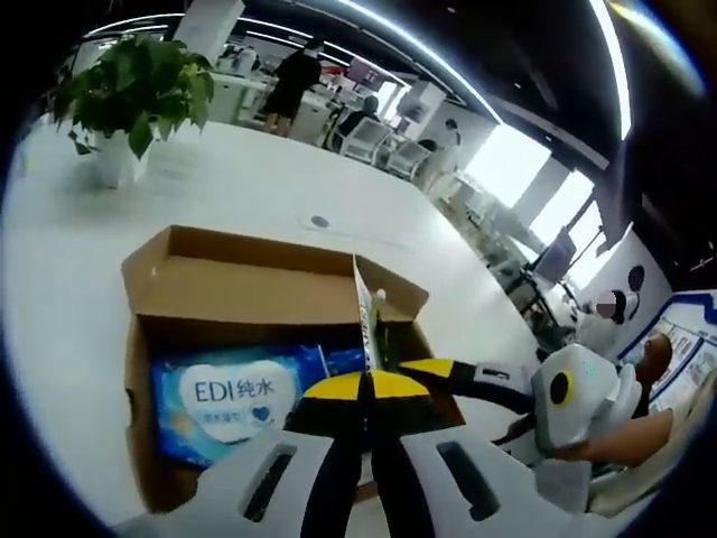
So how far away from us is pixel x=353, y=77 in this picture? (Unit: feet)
7.9 feet
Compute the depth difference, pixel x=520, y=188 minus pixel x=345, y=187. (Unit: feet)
10.9 feet
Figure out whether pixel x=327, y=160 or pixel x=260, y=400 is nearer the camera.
pixel x=260, y=400
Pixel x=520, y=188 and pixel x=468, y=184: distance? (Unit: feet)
3.9 feet
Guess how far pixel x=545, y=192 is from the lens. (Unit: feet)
11.9 feet
